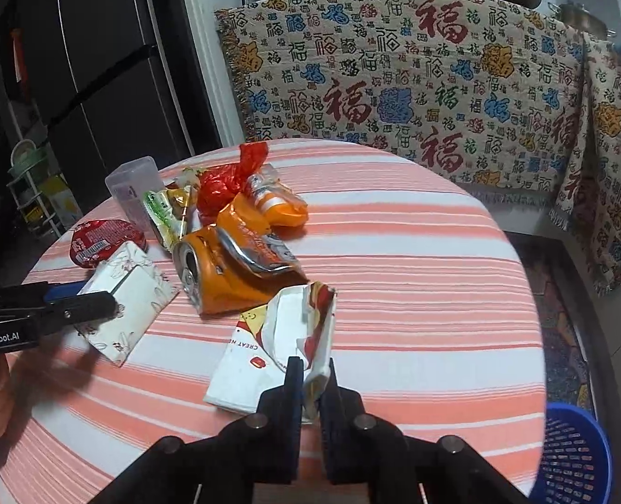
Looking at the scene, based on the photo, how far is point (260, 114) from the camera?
28.50 inches

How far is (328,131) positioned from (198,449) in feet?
2.510

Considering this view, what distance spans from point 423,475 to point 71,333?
293 millimetres

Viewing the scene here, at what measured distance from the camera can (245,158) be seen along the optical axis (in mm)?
194

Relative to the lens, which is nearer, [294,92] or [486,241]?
[486,241]

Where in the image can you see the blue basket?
[576, 468]

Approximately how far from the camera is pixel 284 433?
0.224 feet

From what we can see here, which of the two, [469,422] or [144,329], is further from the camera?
[144,329]

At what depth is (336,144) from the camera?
17.12 inches

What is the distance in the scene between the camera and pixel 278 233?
256mm

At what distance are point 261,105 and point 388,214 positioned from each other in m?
0.616

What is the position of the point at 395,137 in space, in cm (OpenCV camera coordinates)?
(22.0, -30.5, 68.2)

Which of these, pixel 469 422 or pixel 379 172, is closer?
pixel 469 422

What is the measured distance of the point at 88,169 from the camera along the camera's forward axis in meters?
0.922

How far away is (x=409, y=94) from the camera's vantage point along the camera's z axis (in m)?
0.593

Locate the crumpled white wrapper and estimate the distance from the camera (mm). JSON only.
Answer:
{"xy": [277, 348], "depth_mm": 136}

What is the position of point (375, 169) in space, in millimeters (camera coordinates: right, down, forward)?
(81, -105, 343)

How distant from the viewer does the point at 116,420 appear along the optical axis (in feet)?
0.417

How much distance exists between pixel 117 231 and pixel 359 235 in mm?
241
